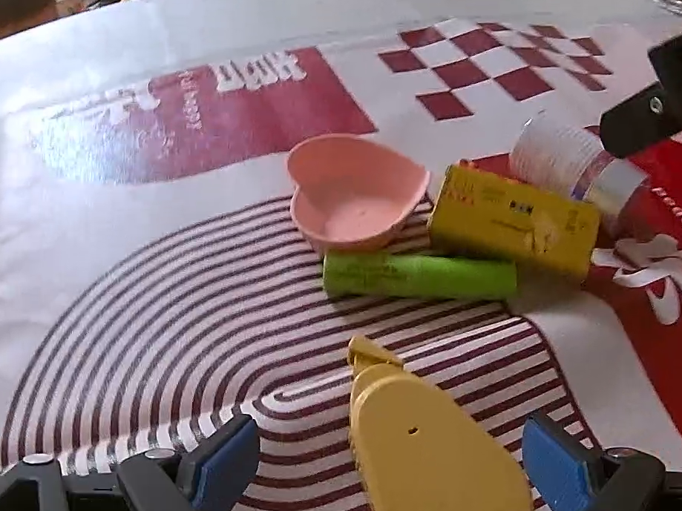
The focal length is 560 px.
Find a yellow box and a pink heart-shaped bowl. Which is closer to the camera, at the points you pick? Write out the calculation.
Yellow box: pixel (513, 224), depth ≈ 22.8 cm
Pink heart-shaped bowl: pixel (358, 202), depth ≈ 26.8 cm
Comparison: 22.8 < 26.8
Answer: yellow box
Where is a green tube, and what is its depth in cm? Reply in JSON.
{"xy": [421, 276], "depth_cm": 22.8}
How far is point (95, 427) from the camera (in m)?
0.183
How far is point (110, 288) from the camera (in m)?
0.228
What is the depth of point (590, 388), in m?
0.209
